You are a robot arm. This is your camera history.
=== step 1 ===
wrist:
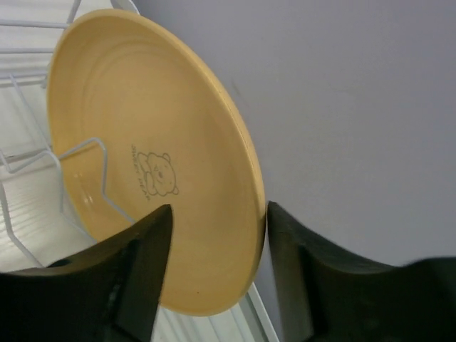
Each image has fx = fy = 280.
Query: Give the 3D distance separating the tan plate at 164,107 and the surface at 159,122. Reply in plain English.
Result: The distance of the tan plate at 164,107 from the surface at 159,122 is about 12 mm.
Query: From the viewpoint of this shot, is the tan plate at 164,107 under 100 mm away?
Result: no
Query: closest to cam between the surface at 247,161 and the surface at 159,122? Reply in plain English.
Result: The surface at 247,161 and the surface at 159,122 differ in depth, and the closer of them is the surface at 247,161.
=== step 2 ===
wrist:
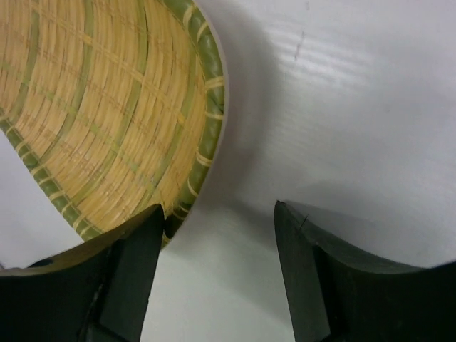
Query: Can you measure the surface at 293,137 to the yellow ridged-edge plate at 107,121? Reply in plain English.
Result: As the crow flies, the surface at 293,137 to the yellow ridged-edge plate at 107,121 is 121 mm.
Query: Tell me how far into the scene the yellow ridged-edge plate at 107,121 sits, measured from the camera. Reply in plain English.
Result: In this image, the depth of the yellow ridged-edge plate at 107,121 is roughly 183 mm.
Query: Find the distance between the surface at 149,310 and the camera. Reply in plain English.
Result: From the viewpoint of this photo, the surface at 149,310 is 233 mm away.
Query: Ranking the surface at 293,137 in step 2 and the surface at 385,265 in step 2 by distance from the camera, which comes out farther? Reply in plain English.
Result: Between the surface at 293,137 in step 2 and the surface at 385,265 in step 2, the object deeper in the scene is the surface at 293,137 in step 2.
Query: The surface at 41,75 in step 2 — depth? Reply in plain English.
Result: Looking through the camera, the surface at 41,75 in step 2 is about 200 mm away.
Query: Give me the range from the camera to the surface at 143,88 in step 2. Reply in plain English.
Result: From where the picture was taken, the surface at 143,88 in step 2 is about 164 mm away.
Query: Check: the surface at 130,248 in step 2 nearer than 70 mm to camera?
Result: no
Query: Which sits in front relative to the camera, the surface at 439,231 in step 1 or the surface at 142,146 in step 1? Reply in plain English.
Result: Looking at the surface at 439,231 in step 1 and the surface at 142,146 in step 1, the camera sits closer to the surface at 142,146 in step 1.
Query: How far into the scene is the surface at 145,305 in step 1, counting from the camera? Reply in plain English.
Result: The surface at 145,305 in step 1 appears at a camera distance of 101 mm.
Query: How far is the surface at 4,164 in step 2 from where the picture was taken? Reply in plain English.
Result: The z-distance from the camera to the surface at 4,164 in step 2 is 303 mm.
